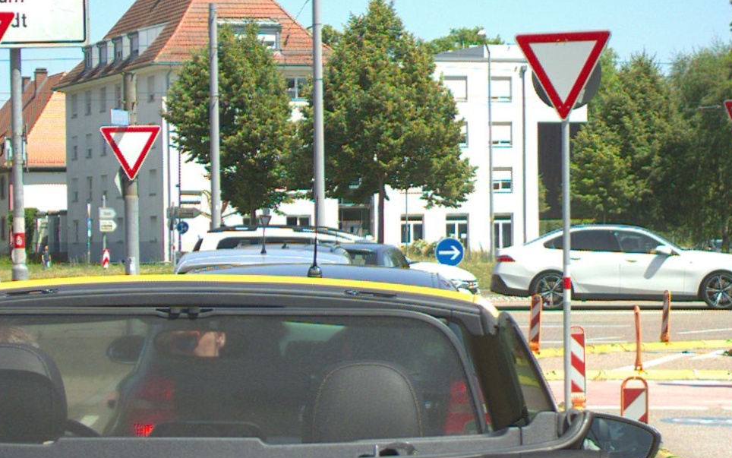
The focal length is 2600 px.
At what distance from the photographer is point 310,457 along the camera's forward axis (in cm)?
462

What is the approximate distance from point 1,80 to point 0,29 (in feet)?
1.36

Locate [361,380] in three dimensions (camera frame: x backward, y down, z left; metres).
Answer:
(-4.63, 0.27, 0.01)

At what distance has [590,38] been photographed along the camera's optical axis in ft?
70.6

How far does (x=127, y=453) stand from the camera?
4.61 metres

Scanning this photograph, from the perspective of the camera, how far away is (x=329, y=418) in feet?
15.1

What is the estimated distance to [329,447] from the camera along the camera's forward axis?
463 cm

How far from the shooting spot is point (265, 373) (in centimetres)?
463

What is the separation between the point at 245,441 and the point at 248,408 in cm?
6

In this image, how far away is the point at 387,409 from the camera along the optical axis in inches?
182

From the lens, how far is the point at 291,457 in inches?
182

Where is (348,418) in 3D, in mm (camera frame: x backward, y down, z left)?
(-4605, 334, 30)

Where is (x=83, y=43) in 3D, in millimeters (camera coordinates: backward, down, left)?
(-25541, -1808, 2779)

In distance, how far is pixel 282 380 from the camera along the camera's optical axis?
465 cm
